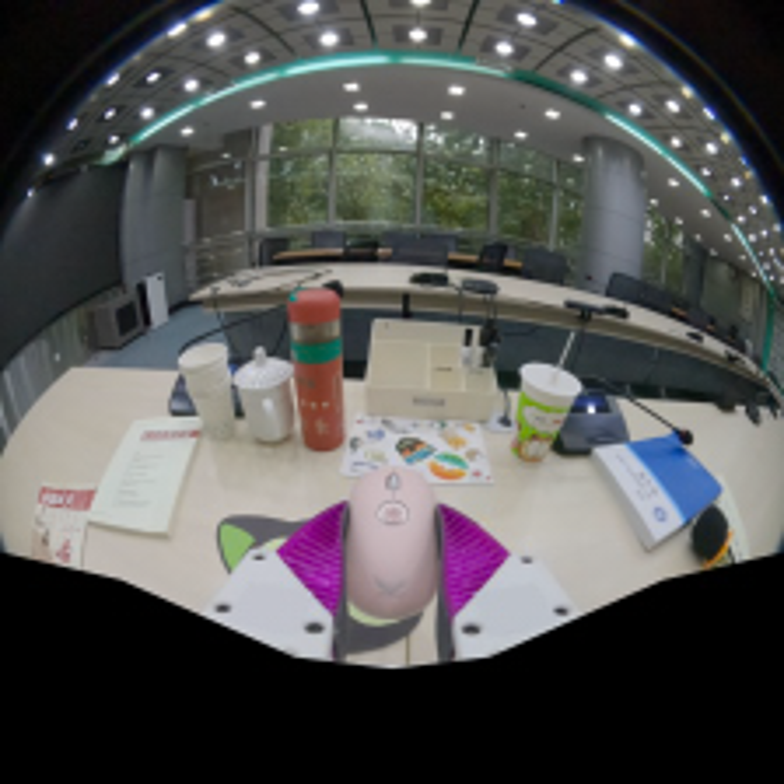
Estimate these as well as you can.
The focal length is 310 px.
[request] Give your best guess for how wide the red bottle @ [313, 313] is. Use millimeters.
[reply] The red bottle @ [313, 313]: about 58 mm.
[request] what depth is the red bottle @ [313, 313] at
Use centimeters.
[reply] Somewhere near 33.7 cm.
